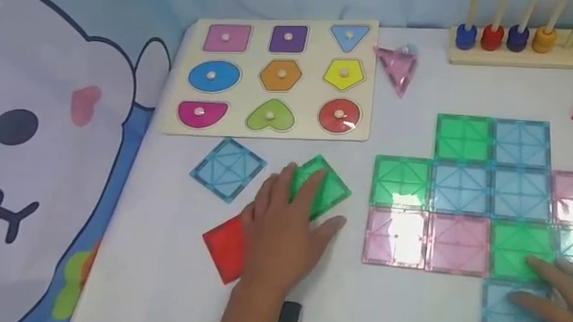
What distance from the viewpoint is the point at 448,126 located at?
0.596 metres

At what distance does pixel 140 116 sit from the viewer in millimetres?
686

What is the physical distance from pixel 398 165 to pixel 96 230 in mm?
387

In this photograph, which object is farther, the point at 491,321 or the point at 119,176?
the point at 119,176

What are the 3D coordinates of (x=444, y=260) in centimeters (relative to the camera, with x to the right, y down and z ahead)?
(18.5, 13.2, 53.9)

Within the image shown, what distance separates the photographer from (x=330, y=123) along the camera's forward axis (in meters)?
0.645

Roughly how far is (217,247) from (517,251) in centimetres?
36.5

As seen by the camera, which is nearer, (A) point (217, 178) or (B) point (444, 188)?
(B) point (444, 188)

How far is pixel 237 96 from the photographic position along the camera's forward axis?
697 millimetres

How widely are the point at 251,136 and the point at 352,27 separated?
0.239 meters

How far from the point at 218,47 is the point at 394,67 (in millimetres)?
280

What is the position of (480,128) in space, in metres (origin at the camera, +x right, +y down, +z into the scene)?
(0.256, -0.044, 0.579)

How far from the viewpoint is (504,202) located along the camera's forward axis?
537 millimetres

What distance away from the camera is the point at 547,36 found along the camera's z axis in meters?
0.555

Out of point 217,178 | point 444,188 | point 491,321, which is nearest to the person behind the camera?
point 491,321

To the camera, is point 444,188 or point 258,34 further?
point 258,34

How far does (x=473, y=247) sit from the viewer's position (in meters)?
0.535

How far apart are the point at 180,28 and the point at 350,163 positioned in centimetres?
36.6

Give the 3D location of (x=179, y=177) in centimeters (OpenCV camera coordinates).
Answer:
(-13.8, 2.2, 67.8)

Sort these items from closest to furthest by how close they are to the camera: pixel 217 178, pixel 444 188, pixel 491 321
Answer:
pixel 491 321 → pixel 444 188 → pixel 217 178

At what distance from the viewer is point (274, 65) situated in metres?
0.699

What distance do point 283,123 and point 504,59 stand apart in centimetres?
33.5

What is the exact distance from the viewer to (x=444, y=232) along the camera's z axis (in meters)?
0.550
